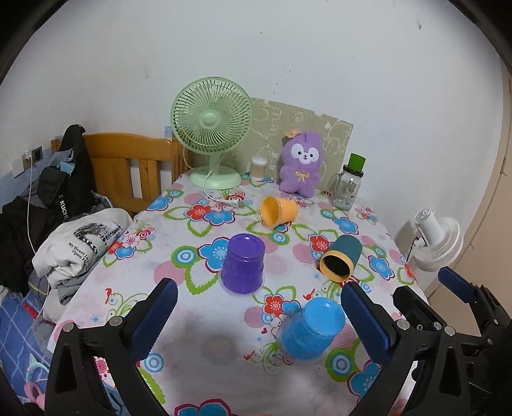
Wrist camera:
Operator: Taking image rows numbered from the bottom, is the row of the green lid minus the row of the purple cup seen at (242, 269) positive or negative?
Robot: Positive.
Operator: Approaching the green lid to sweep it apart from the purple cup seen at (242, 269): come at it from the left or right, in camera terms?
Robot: Left.
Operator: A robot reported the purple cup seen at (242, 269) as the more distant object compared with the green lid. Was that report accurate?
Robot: No.
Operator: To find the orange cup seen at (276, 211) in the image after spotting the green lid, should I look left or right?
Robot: Left.
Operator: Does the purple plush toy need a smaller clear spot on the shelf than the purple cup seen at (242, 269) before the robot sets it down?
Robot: No.
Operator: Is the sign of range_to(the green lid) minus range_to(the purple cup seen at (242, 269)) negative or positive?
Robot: Positive.
